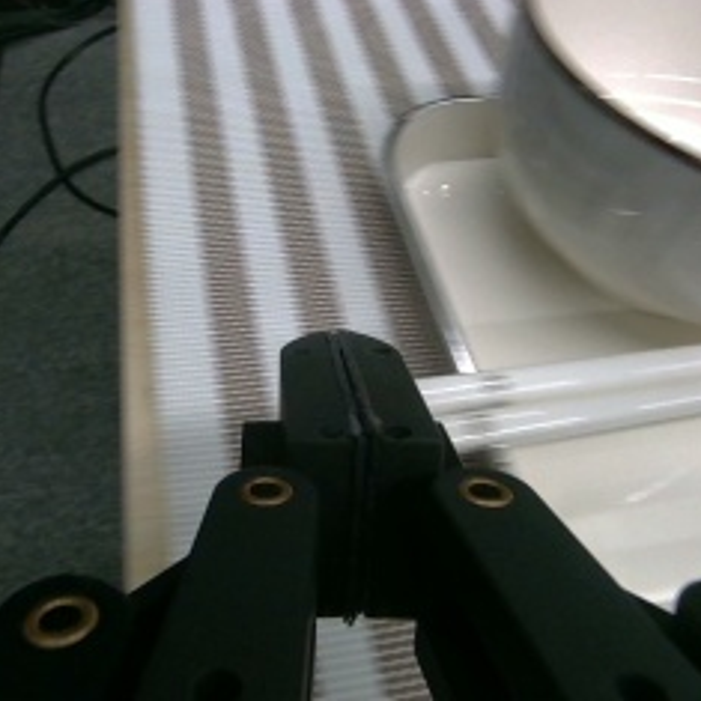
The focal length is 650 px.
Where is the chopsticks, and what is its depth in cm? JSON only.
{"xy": [675, 386], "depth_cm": 15.9}
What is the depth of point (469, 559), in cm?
6.2
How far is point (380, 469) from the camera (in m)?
0.077
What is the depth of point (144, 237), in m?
0.184
